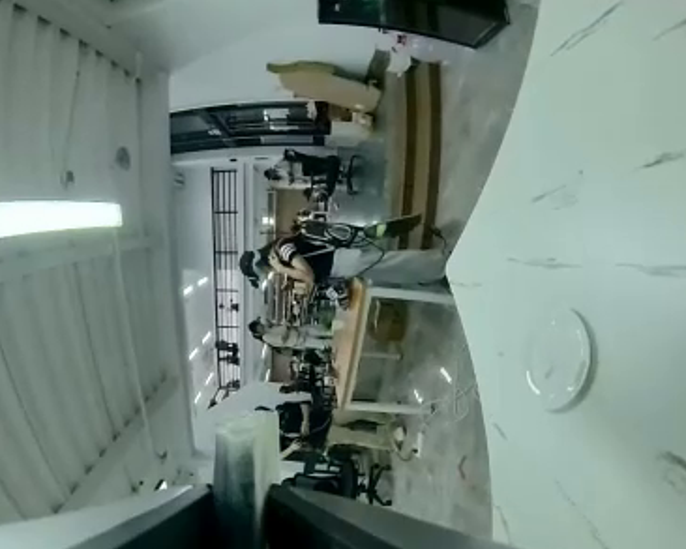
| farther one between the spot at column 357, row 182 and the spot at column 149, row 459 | The spot at column 357, row 182 |
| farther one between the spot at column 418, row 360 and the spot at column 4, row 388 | The spot at column 418, row 360 |
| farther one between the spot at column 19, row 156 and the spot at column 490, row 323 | The spot at column 19, row 156 |
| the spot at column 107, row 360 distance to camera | 2.0 m |
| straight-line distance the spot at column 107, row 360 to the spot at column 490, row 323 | 3.0 m |
